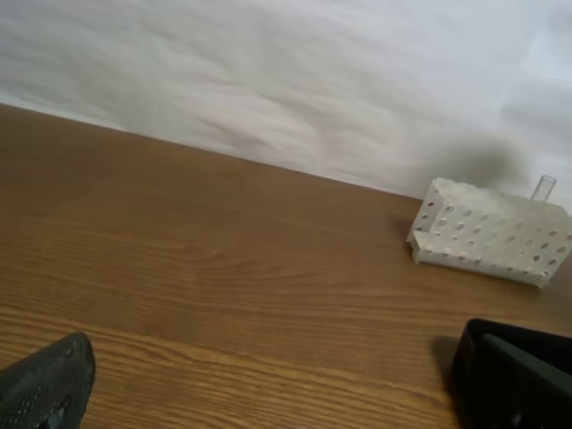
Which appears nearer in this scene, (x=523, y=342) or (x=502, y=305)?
(x=523, y=342)

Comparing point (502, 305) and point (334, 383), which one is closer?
point (334, 383)

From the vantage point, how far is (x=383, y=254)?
19.09 inches

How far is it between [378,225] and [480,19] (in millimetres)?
309

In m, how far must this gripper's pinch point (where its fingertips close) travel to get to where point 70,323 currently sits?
0.267

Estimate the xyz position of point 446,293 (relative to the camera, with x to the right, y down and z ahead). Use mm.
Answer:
(183, 91, 443)

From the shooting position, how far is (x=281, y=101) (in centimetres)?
58.7

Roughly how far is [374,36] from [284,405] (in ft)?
1.570

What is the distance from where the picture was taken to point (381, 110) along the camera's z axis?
1.920 ft

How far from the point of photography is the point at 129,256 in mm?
378

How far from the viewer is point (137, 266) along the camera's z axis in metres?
0.369

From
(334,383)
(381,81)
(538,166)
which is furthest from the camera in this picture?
(538,166)

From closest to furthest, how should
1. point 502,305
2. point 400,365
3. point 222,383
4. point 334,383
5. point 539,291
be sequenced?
point 222,383 < point 334,383 < point 400,365 < point 502,305 < point 539,291

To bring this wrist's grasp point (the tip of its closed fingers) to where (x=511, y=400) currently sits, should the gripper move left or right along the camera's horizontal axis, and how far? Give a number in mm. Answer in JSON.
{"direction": "right", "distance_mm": 46}

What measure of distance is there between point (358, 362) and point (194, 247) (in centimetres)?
20.2

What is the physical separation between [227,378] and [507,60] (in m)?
0.555

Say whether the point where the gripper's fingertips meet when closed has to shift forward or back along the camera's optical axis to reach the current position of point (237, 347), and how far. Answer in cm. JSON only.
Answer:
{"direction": "forward", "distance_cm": 21.8}

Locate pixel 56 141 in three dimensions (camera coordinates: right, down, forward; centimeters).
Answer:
(-33.3, -10.6, 55.1)

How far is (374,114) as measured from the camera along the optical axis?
0.589m

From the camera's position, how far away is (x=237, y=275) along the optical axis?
39.1 centimetres

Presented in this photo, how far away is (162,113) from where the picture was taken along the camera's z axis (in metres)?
0.606

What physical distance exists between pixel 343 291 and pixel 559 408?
345 mm

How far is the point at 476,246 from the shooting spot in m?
0.479

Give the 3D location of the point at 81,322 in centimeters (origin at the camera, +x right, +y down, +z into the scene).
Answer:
(-16.2, 8.6, 30.1)

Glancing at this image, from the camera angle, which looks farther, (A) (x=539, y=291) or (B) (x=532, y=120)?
(B) (x=532, y=120)

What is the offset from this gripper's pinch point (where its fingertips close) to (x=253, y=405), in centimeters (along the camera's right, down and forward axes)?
(-2.2, 10.1, 17.7)

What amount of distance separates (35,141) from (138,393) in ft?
1.433
